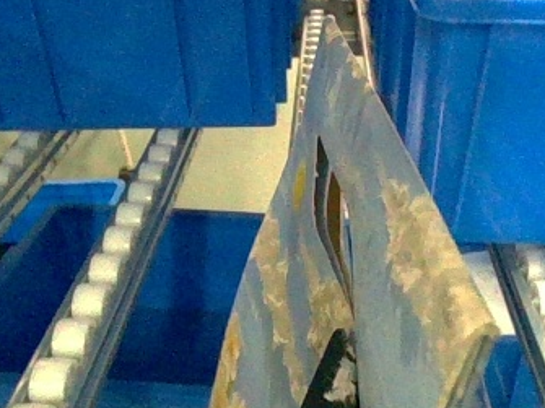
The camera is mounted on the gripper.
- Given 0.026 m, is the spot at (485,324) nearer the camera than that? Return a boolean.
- False
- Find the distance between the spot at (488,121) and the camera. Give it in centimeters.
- Around 39 cm.
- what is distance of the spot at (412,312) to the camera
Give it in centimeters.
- Around 7 cm.
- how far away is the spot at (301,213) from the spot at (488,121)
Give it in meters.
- Around 0.29 m.
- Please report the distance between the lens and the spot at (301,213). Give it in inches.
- Around 5 in.
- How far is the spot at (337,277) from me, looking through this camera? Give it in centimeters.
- Around 11 cm.
